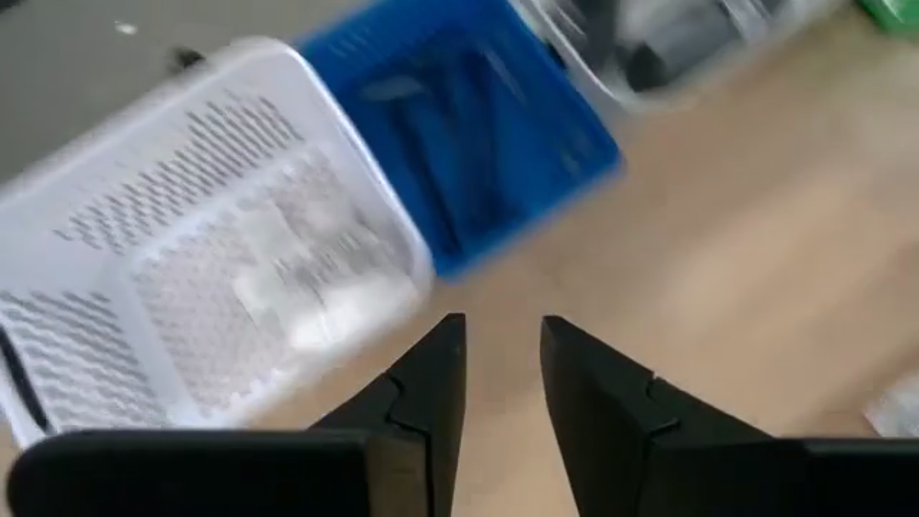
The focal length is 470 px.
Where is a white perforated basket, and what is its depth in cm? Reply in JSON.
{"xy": [138, 346], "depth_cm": 27.8}
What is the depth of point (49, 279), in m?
0.248
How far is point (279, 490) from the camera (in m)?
0.035
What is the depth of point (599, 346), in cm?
8.7
